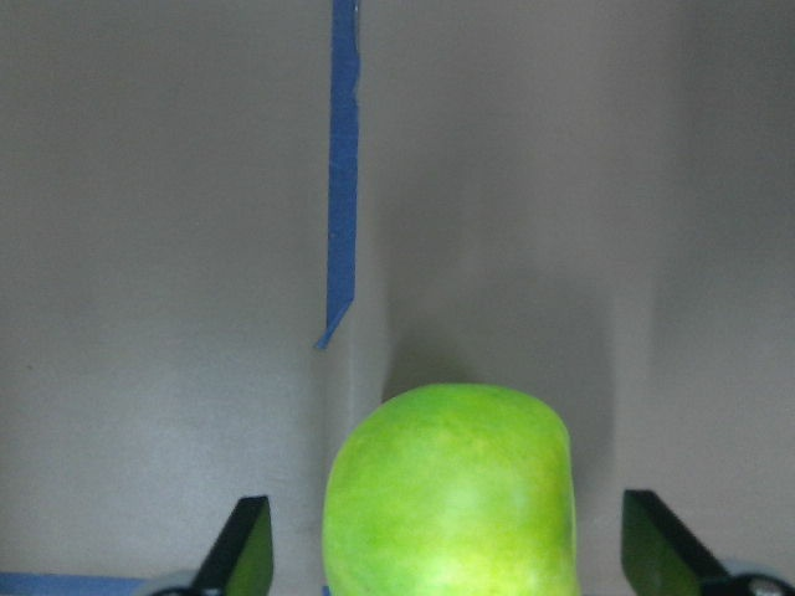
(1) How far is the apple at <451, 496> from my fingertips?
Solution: about 8 millimeters
